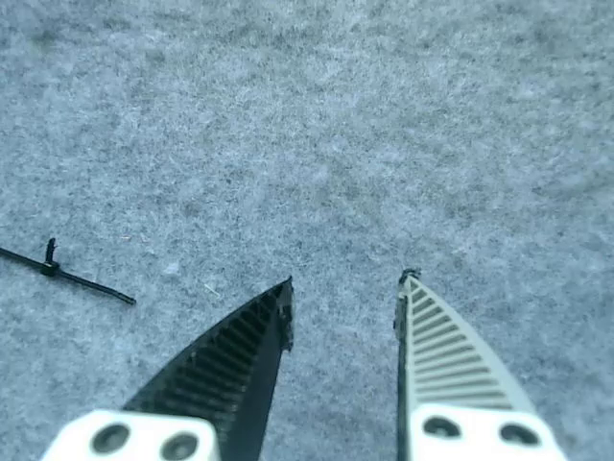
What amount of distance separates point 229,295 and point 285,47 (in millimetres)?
91

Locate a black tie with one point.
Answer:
(58, 274)

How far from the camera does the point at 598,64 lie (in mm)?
146

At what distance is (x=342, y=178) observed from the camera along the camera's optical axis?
15.2 cm

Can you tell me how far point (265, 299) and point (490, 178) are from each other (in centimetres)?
8.7

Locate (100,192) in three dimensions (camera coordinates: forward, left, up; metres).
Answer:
(0.161, 0.076, 0.014)

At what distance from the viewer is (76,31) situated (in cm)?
16.4

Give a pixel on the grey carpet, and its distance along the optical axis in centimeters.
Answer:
[289,115], 15.5 centimeters

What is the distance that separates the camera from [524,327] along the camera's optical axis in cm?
14.5

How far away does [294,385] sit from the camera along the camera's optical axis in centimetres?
15.1

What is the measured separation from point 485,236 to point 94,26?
16.2 cm

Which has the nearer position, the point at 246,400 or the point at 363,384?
the point at 246,400

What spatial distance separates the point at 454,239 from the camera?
14.8 centimetres

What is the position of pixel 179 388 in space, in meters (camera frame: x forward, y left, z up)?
(0.089, 0.026, -0.032)

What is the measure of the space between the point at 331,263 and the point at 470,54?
8.7cm

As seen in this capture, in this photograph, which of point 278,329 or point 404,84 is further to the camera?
point 404,84

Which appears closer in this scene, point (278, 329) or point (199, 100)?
point (278, 329)

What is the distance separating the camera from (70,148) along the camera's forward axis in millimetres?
163

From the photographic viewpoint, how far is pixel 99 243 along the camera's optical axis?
160 mm
